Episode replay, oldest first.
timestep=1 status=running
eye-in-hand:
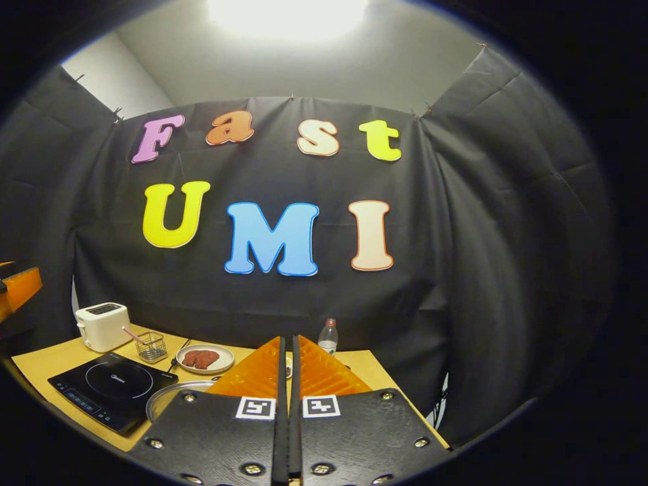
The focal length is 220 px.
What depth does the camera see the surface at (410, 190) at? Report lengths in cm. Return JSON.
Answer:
{"value_cm": 87.7}
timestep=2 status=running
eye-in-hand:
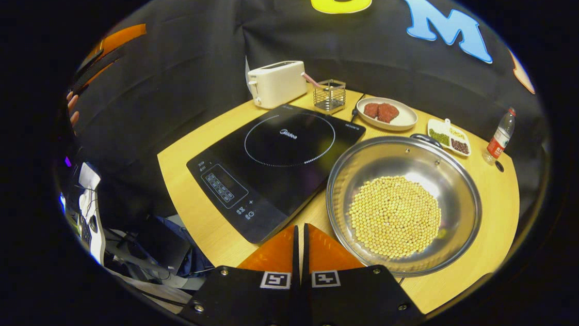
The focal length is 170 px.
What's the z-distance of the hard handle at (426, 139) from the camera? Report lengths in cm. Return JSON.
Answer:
{"value_cm": 25.0}
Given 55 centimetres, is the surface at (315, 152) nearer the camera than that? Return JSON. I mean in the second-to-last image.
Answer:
{"value": false}
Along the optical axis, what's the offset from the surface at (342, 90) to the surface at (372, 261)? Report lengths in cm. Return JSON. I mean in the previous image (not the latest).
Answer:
{"value_cm": -93.2}
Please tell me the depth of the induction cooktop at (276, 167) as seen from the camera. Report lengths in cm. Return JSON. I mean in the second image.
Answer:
{"value_cm": 29.3}
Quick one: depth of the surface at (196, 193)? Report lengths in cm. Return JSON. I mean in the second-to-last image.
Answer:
{"value_cm": 75.6}
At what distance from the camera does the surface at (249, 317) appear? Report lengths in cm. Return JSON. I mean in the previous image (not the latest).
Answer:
{"value_cm": 75.8}
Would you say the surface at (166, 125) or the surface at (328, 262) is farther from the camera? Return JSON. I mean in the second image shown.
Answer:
{"value": "surface at (166, 125)"}
